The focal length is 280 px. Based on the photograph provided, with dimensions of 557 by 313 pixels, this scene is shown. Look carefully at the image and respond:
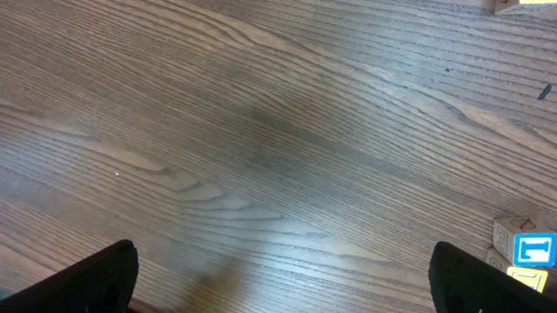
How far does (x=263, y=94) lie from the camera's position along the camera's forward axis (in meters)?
0.266

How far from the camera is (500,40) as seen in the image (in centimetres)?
22.6

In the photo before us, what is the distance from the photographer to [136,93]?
285 mm

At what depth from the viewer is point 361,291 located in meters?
0.300

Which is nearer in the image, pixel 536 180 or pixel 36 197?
pixel 536 180

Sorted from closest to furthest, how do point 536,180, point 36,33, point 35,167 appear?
point 536,180 → point 36,33 → point 35,167

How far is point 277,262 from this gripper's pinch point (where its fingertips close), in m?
0.227

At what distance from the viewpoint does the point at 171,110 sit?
0.931 feet

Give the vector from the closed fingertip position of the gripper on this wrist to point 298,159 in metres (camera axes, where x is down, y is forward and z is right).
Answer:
(-0.032, 0.181, 0.018)

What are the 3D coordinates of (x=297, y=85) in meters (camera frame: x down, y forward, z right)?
(-0.066, 0.259, 0.015)

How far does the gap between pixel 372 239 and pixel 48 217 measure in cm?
38.2

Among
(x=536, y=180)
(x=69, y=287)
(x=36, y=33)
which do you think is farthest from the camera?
(x=36, y=33)

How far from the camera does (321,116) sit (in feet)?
0.862

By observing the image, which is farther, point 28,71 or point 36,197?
point 36,197

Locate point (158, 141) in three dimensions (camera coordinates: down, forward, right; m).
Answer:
(-0.017, 0.294, -0.127)

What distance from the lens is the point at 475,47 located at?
0.755 feet

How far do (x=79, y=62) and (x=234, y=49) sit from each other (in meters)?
0.166

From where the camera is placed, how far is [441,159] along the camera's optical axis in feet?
0.837

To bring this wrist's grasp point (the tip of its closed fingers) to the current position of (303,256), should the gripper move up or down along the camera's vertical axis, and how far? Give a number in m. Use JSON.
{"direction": "down", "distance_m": 0.072}

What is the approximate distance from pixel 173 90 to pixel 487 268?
0.277m

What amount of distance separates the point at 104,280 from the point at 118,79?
0.263 metres

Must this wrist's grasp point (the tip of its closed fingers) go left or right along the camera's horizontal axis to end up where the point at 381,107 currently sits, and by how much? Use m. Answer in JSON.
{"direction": "right", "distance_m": 0.091}

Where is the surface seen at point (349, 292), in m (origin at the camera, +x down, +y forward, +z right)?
(0.145, 0.302, 0.074)

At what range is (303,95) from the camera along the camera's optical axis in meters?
0.261

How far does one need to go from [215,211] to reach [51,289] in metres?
0.244

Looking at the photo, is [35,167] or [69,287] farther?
[35,167]

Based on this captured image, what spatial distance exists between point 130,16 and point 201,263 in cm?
26.9
